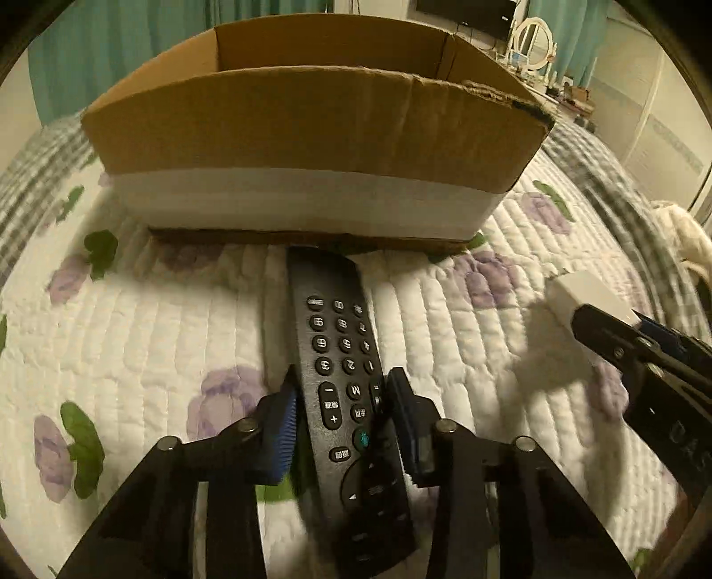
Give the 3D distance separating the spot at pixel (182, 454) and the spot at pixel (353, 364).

3 inches.

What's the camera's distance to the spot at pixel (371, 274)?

6 inches.

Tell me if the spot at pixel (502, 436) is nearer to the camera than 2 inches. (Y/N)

N.

